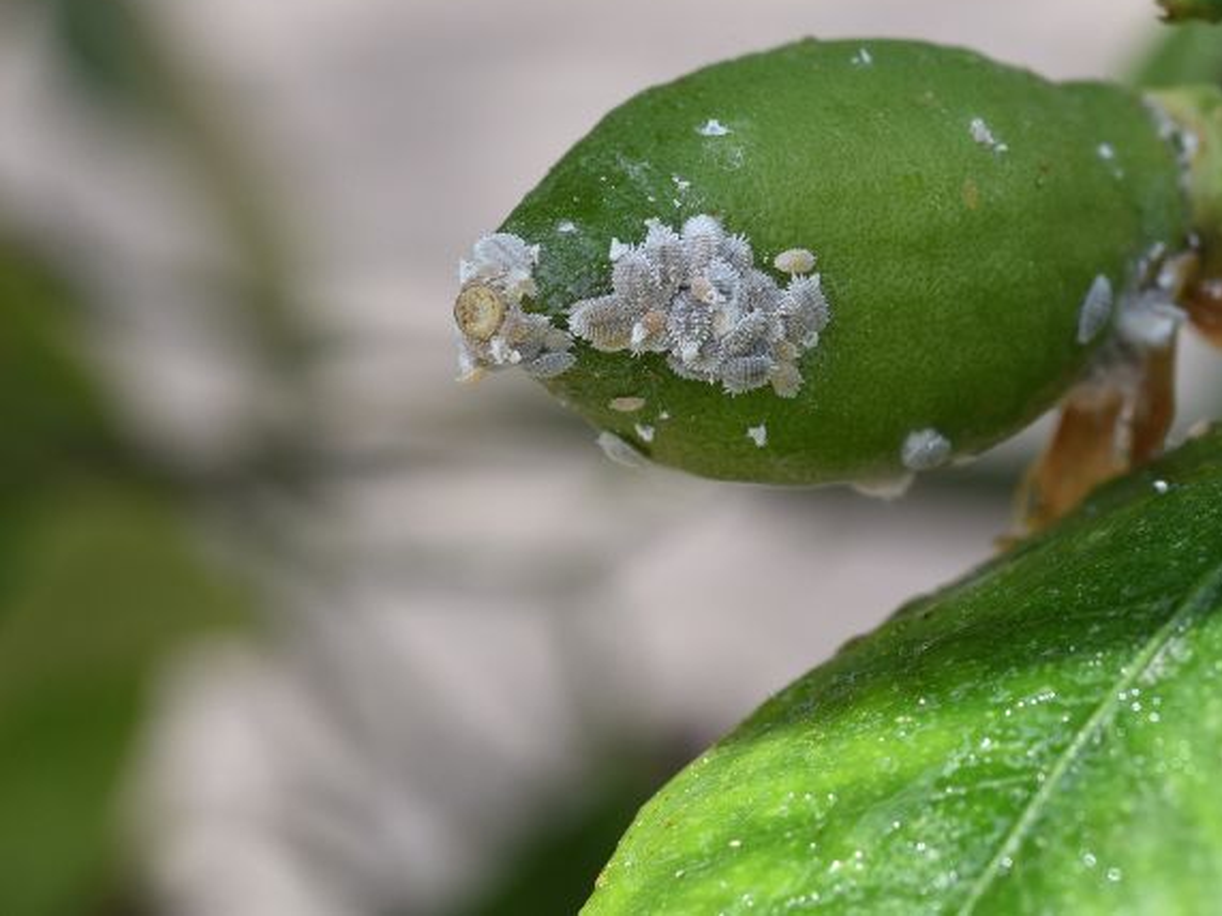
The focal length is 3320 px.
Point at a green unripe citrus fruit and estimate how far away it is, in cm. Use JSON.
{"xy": [829, 260], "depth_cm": 12.5}
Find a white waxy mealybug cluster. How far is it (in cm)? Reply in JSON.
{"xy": [705, 309], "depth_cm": 12.2}
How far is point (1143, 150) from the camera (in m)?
0.138
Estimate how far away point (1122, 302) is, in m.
0.136
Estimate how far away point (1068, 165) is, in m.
0.132
